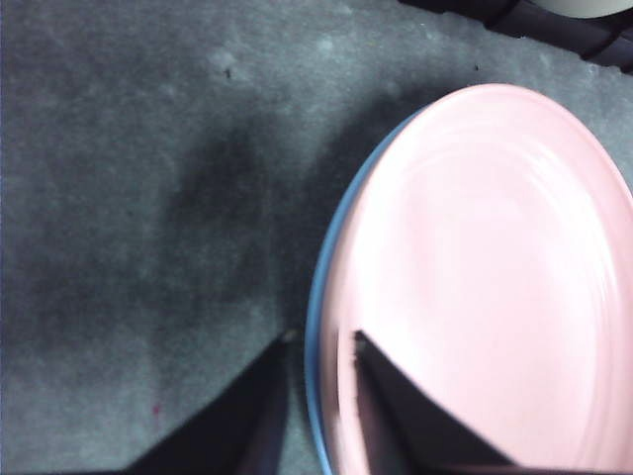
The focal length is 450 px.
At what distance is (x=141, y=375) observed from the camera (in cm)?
13.3

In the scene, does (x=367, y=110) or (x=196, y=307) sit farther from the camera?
(x=367, y=110)

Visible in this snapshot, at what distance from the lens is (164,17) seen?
14.6cm

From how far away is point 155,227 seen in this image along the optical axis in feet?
0.455

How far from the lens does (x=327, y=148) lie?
17.1 cm

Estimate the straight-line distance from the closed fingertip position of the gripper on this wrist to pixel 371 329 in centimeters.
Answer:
4.1

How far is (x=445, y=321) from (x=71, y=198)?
0.139m

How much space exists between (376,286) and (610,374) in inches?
5.74

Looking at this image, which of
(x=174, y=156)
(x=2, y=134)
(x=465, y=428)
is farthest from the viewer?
(x=174, y=156)

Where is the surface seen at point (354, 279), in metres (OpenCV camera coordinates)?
(0.010, 0.014, 0.147)

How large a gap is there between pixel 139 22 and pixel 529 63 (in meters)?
0.192

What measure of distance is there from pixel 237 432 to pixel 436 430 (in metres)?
0.033

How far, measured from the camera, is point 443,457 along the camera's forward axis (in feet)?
0.226

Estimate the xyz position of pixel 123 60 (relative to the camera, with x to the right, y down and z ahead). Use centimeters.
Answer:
(-6.1, -5.4, 13.8)

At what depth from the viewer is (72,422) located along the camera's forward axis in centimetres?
12.4

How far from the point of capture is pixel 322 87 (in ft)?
0.567

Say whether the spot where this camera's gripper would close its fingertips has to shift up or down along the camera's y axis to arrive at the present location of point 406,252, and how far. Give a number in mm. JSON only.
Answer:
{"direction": "up", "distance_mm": 24}

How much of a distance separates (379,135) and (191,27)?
0.262 ft

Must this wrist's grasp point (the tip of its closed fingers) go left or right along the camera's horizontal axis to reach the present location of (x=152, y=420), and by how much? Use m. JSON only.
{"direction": "left", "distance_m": 0.052}

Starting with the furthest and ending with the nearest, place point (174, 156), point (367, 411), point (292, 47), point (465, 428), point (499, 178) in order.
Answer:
point (499, 178) > point (292, 47) > point (174, 156) > point (367, 411) > point (465, 428)

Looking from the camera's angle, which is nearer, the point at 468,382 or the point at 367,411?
the point at 367,411

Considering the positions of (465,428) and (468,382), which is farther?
(468,382)

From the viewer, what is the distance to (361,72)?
182 millimetres

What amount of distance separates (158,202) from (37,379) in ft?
0.191

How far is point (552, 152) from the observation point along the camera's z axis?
8.09 inches

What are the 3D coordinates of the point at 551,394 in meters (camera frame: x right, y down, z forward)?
(0.106, 0.073, 0.210)

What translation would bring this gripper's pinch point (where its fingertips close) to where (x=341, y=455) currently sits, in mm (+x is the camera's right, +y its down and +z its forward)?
(4, 28, -4)
